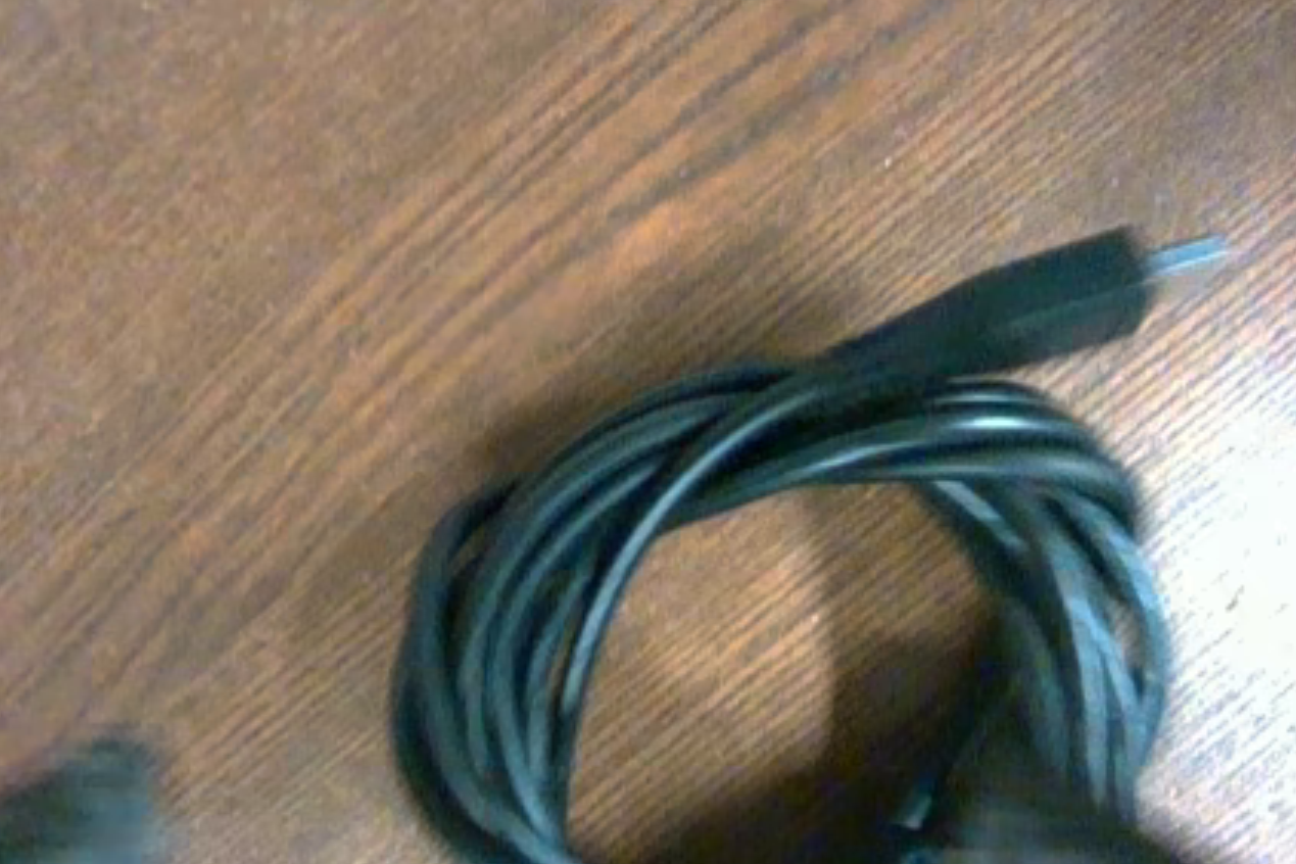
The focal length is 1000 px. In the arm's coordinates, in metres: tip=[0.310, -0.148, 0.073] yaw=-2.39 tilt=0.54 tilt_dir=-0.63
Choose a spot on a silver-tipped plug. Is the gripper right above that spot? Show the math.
Silver-tipped plug: at (1101, 283)
Spot straight below the gripper: (630, 662)
Offset right in the image ≈ 0.069 m
Offset up in the image ≈ 0.060 m
Image right, in the arm's axes = (cos(yaw), sin(yaw)) = (cos(-2.39), sin(-2.39)) = (-0.731, -0.683)
Image up, in the arm's axes = (-sin(yaw), cos(yaw)) = (0.683, -0.731)
Move = offset right × image right + offset up × image up = 0.069 × (-0.731, -0.683) + 0.060 × (0.683, -0.731) = (-0.009, -0.091) m
Goal = tip + move = (0.310, -0.148) + (-0.009, -0.091) = (0.301, -0.239) m
Distance to move = √((-0.009)² + (-0.091)²) = 0.091 m
Lined up (within 0.02 m)? 0.091 ≥ 0.02, so no
